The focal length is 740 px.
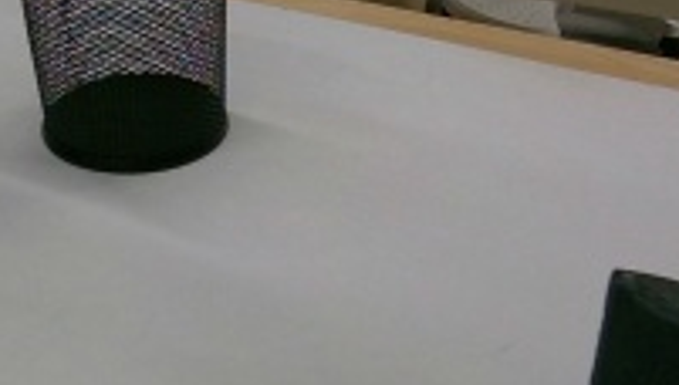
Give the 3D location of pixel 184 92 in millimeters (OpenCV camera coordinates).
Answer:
(-61, -39, 287)

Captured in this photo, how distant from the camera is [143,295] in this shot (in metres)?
0.23

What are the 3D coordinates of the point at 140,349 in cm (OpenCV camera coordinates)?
(-6.0, 4.7, 21.2)

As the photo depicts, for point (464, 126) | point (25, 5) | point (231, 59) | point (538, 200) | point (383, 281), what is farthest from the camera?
point (231, 59)

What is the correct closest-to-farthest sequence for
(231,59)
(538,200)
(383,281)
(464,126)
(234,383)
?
1. (234,383)
2. (383,281)
3. (538,200)
4. (464,126)
5. (231,59)

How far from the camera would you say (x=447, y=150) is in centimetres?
33.0

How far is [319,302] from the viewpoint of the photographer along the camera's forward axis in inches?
9.40

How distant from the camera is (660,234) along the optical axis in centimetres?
29.0

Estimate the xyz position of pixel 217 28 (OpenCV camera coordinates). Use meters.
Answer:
(-0.048, -0.064, 0.291)

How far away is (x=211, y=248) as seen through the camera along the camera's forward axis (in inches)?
10.10

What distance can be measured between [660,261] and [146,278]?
17.6cm

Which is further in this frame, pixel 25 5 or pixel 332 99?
pixel 332 99

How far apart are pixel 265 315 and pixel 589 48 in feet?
1.09

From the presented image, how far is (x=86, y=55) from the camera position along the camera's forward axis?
26.5cm

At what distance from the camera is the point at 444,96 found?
37.4 centimetres

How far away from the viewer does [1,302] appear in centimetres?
22.1

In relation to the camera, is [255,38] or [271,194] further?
[255,38]

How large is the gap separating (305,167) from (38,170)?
4.35 inches

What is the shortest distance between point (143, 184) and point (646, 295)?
22.8cm

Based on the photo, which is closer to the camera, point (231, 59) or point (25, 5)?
point (25, 5)

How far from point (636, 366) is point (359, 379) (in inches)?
5.17

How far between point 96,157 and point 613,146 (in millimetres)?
219

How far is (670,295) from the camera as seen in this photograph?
8.9 cm
